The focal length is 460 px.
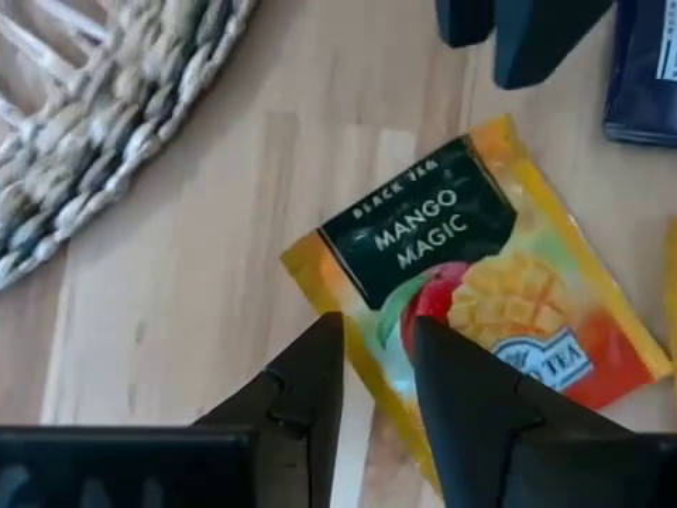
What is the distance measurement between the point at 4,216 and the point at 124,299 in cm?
3.7

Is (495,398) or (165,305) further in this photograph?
(165,305)

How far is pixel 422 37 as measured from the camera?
11.4cm

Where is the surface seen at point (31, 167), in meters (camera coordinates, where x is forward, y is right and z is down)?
(0.117, -0.078, -0.022)

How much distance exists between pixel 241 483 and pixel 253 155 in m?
0.092

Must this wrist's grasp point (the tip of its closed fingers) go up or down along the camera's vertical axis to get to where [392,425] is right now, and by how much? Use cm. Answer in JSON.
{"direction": "down", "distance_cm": 2.2}

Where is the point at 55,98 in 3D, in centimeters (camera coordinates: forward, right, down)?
(11.6, -7.2, -4.0)

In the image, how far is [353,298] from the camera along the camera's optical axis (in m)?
0.112

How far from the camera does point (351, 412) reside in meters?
0.111

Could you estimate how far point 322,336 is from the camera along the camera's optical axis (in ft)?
0.292

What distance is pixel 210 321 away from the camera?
0.116 metres

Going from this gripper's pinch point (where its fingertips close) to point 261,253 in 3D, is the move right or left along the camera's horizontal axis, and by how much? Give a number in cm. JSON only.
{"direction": "left", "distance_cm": 3.1}

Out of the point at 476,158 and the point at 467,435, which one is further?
the point at 476,158

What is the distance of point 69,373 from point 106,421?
1.6 centimetres

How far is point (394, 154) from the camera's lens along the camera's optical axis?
0.114 meters

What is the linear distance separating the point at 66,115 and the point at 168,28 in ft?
0.110

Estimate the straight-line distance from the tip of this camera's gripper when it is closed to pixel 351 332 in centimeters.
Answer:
0.9

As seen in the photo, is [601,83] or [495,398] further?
[601,83]

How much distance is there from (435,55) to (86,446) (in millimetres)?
111

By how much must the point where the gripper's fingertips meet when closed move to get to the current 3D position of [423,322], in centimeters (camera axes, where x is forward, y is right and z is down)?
(-0.9, 0.7, -0.5)

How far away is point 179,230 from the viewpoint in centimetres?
11.7

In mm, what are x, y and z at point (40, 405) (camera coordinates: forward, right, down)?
(118, -77, 39)

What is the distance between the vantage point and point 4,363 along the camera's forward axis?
11.9 centimetres

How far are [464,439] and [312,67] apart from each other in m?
0.092

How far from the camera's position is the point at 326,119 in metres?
0.115
